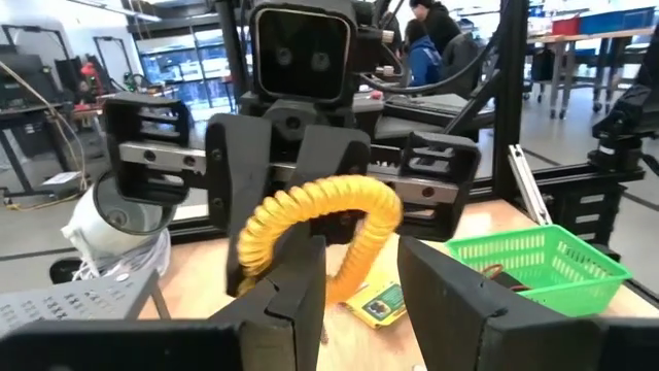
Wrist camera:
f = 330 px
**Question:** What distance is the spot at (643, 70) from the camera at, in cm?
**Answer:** 57.6 centimetres.

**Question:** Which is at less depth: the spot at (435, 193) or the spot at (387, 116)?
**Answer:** The spot at (435, 193).

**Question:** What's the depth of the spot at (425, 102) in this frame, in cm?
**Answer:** 113.3 centimetres.

